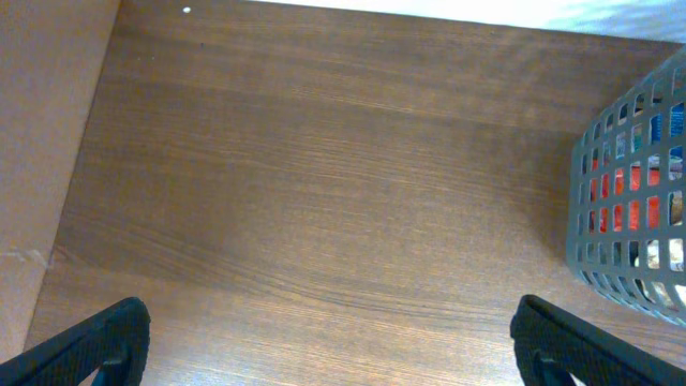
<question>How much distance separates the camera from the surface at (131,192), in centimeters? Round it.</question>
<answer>Maybe 49 cm.</answer>
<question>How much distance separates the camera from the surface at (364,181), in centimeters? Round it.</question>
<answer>Maybe 47 cm.</answer>
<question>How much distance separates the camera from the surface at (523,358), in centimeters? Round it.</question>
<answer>Maybe 9 cm.</answer>
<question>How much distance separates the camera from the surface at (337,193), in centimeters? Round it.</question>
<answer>Maybe 47 cm.</answer>
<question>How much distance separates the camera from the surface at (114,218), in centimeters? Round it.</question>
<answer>Maybe 48 cm.</answer>
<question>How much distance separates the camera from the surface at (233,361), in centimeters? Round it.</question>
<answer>Maybe 44 cm.</answer>
